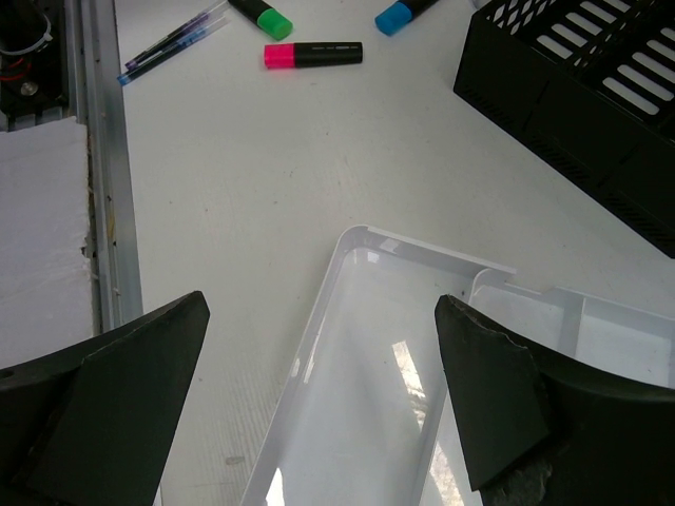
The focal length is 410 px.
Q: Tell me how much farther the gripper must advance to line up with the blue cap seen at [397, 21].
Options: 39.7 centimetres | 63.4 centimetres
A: 39.7 centimetres
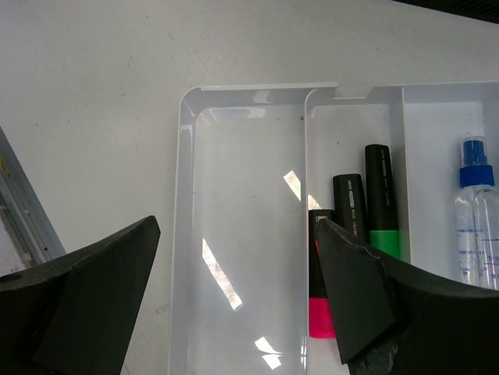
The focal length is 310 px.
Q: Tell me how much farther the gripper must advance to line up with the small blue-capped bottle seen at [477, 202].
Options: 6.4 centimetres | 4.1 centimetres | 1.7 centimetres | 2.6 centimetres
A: 6.4 centimetres
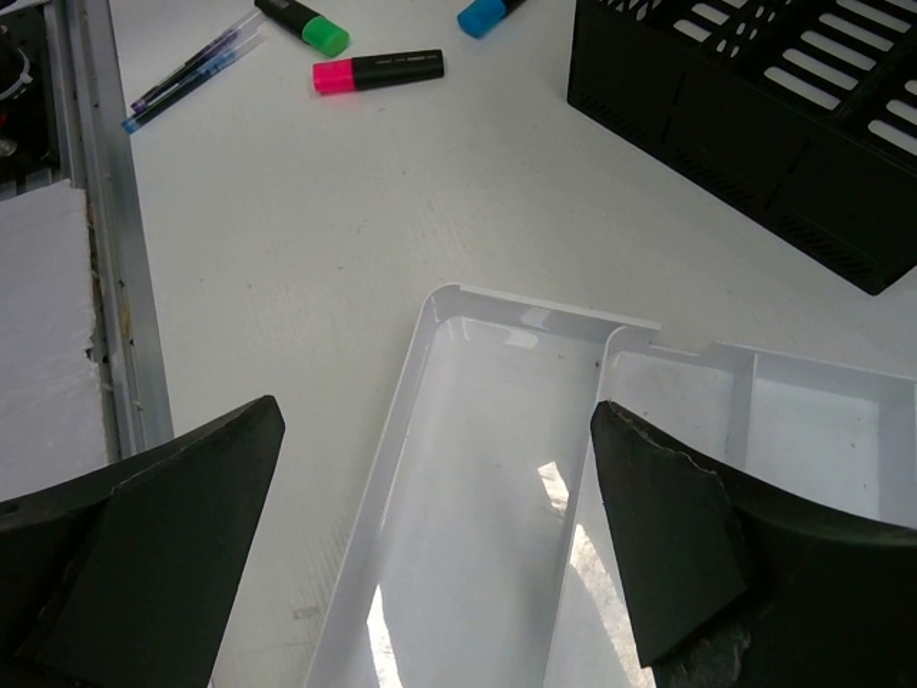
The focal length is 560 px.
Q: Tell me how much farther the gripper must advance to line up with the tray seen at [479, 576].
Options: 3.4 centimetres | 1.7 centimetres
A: 1.7 centimetres
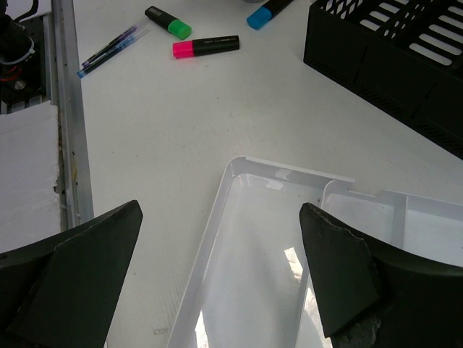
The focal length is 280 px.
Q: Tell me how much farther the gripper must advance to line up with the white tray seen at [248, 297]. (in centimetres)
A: 0.7 centimetres.
